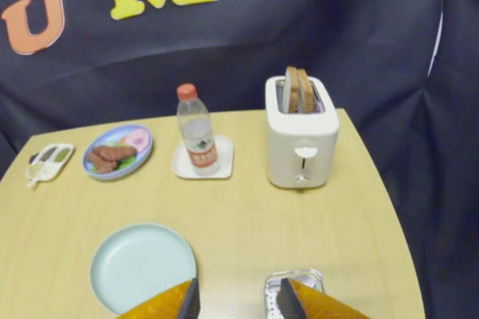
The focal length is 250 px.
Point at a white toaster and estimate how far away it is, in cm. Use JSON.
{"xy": [300, 135], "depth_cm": 39.2}
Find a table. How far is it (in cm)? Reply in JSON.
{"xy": [236, 217], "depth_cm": 47.7}
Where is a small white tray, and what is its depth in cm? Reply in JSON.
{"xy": [49, 163], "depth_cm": 60.6}
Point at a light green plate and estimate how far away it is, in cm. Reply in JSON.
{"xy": [142, 268], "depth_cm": 40.0}
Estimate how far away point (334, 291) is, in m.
0.349
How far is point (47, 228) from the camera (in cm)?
46.3
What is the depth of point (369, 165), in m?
0.538
